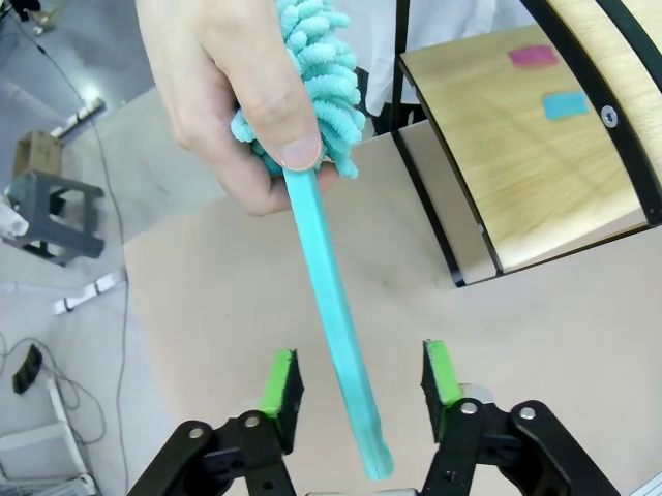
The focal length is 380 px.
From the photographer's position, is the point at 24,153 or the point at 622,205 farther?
the point at 24,153

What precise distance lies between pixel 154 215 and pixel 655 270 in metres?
1.68

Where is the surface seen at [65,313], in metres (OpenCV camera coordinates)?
(-1.282, 0.283, 1.453)

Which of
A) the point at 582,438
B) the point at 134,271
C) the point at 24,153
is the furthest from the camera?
the point at 24,153

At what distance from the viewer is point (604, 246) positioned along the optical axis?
396 millimetres

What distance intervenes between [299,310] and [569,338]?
1.082 feet

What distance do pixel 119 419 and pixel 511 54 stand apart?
5.794ft

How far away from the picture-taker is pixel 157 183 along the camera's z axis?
1.53 m

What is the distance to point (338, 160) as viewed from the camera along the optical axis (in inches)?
5.79

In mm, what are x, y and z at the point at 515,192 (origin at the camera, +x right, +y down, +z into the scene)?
(137, -47, 261)

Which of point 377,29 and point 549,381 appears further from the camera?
point 377,29

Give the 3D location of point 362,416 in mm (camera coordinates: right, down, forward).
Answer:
(10, 61, 131)

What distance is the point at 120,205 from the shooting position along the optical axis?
153.5 centimetres

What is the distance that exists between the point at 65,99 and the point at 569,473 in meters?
2.52

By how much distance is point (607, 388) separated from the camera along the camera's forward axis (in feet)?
1.21

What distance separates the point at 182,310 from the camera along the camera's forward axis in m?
0.45

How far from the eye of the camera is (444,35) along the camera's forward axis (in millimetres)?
467

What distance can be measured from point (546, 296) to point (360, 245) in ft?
0.76

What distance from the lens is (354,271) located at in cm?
42.9

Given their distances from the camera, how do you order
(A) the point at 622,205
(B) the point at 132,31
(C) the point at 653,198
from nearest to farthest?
1. (C) the point at 653,198
2. (A) the point at 622,205
3. (B) the point at 132,31

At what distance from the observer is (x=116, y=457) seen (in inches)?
51.49

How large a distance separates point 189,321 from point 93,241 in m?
1.33

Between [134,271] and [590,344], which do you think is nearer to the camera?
[590,344]
